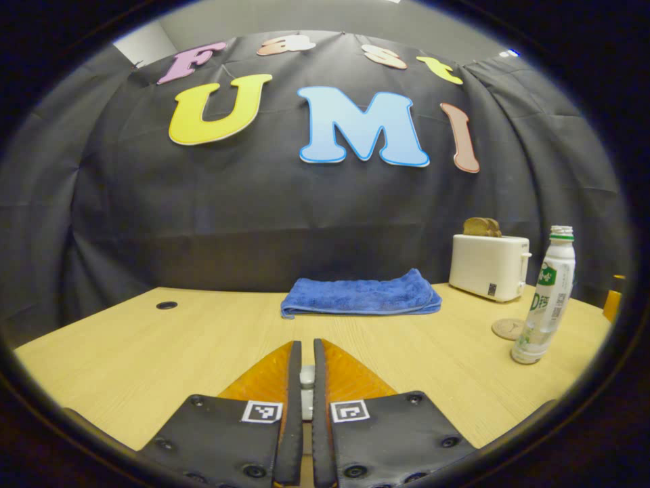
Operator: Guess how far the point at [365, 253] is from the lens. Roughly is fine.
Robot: Roughly 56 cm
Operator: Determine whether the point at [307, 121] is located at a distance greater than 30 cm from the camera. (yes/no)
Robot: Yes
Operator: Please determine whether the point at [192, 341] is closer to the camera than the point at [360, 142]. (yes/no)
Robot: Yes
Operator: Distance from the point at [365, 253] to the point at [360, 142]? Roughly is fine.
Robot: Roughly 34 cm
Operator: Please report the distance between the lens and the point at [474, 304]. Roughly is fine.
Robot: Roughly 41 cm
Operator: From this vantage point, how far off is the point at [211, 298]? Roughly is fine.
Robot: Roughly 51 cm
